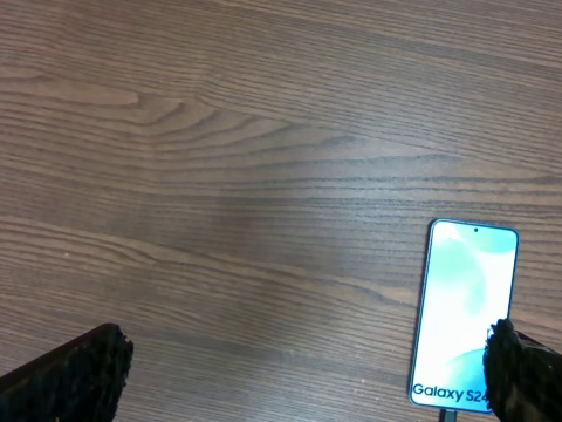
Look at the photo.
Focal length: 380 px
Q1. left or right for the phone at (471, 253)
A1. Right.

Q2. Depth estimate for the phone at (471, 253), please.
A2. 12.6in.

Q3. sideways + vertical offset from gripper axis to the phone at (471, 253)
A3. 5.3in to the right and 3.9in down.

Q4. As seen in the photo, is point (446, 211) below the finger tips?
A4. No.

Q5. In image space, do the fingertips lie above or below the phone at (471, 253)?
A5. Below.

